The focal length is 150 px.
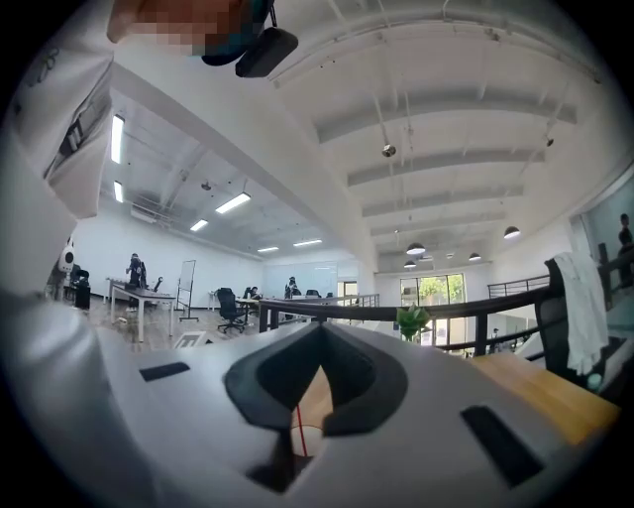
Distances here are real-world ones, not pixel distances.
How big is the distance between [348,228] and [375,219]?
2.15 meters

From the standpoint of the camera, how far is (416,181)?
3.17m

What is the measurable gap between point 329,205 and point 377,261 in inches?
196.82

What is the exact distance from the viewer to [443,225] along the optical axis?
14.495 ft

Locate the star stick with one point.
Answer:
[300,429]

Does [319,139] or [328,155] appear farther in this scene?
[328,155]

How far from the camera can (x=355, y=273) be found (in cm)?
578.5

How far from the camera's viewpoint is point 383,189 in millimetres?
3641

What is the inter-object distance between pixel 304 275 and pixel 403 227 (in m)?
4.38

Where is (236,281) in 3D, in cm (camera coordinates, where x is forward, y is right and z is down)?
(716.6, -437.7, 162.0)

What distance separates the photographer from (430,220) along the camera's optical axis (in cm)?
462.5

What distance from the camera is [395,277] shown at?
20.462 feet

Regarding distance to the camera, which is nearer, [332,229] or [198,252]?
[332,229]

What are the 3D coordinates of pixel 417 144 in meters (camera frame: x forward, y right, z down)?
(2.224, 1.868, -2.031)

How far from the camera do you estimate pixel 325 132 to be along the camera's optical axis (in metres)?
2.21

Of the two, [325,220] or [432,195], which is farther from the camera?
[432,195]

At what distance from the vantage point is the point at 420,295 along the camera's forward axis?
223.31 inches

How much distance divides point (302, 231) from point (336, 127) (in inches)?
182.50
